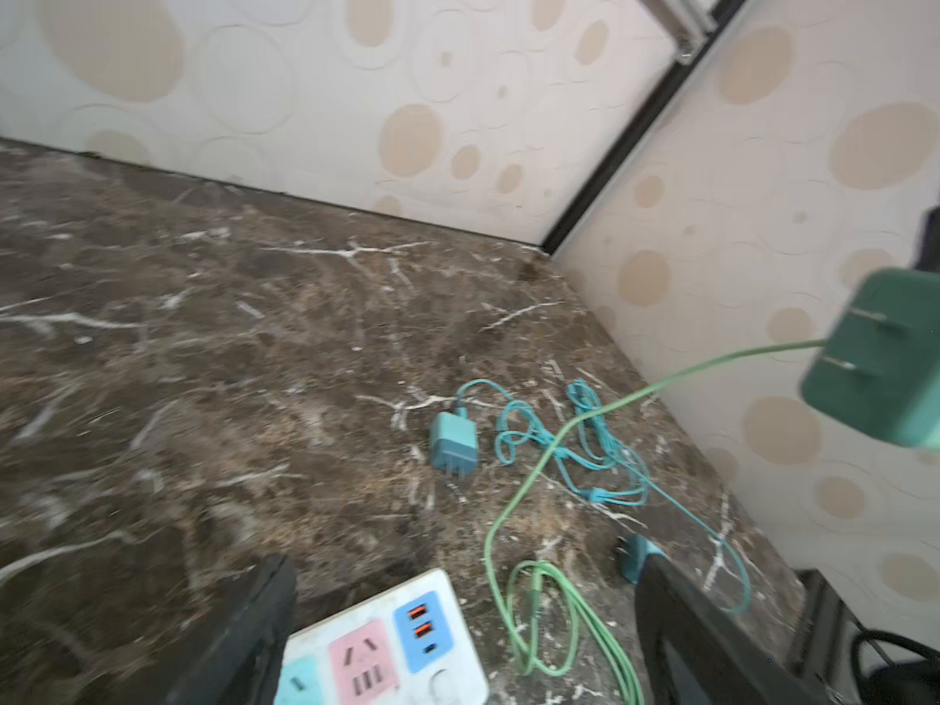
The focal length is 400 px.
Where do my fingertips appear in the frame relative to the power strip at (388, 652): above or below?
above
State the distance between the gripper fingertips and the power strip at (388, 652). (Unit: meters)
approx. 0.187m
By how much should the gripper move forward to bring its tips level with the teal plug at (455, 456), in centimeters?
approx. 21.7cm
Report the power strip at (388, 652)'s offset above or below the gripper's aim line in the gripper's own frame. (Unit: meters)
down 0.167m
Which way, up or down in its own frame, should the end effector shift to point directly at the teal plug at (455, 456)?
down
